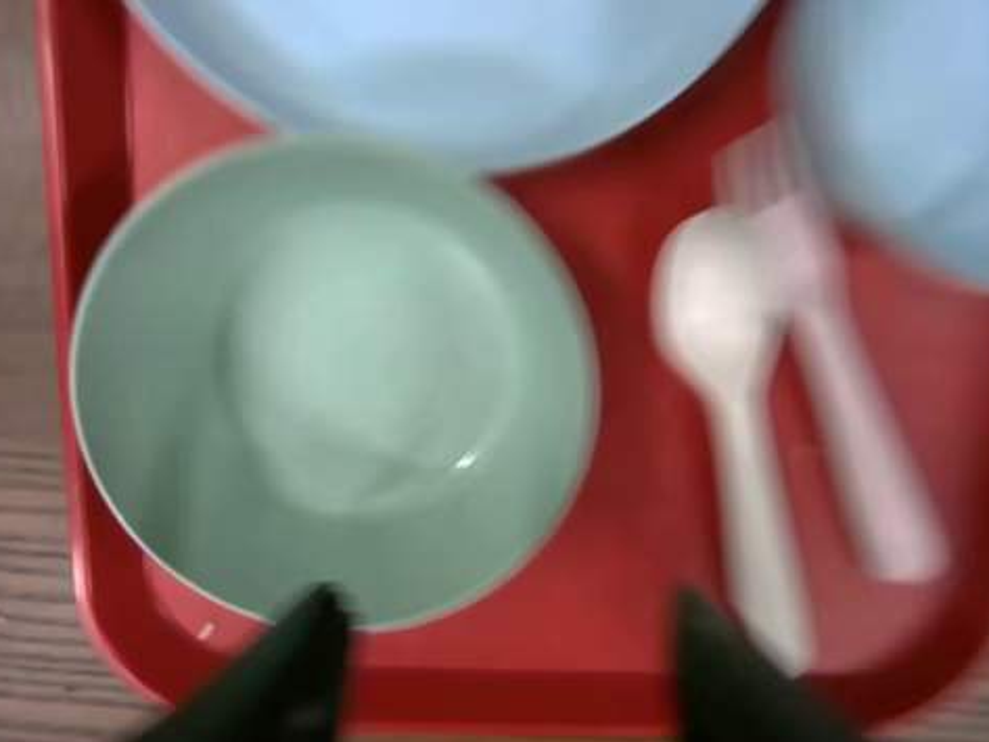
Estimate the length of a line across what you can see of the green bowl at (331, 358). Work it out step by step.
Real size ≈ 12.9 cm
Edges: (71, 361), (596, 402)
Size in the image = √((596 - 71)² + (402 - 361)²) = 527 px
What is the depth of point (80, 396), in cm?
16.0
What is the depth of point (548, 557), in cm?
22.4
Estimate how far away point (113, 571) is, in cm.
20.9
